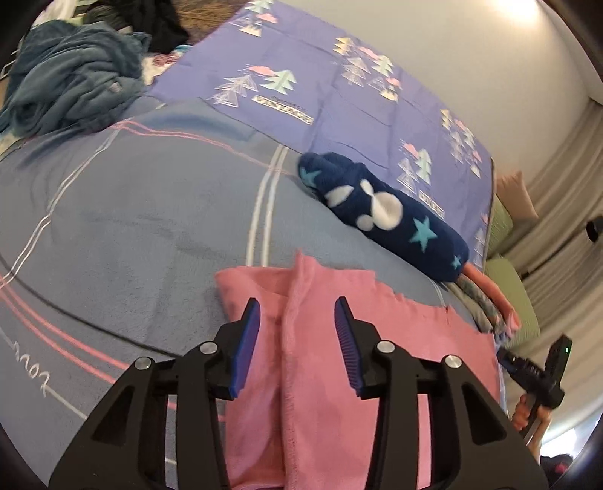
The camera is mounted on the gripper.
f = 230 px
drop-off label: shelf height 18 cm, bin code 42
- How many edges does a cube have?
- A cube has twelve edges.
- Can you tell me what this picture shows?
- A black two-jawed gripper is over a pink cloth on a bed with a grey-blue cover, with other fabrics lying around and a hand holding a black device at the right.
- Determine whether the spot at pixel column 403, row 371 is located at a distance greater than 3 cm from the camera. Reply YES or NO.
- YES.
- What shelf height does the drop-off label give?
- The label gives a shelf height of 18 cm.
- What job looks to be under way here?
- Handling or folding cloth on a bed.
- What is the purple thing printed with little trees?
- It is a sheet of fabric spread over the far part of the bed.
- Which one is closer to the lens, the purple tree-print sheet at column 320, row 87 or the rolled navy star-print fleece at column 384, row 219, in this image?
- The rolled navy star-print fleece.
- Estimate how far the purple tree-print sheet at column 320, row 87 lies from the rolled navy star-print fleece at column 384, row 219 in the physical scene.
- 56.4 cm.
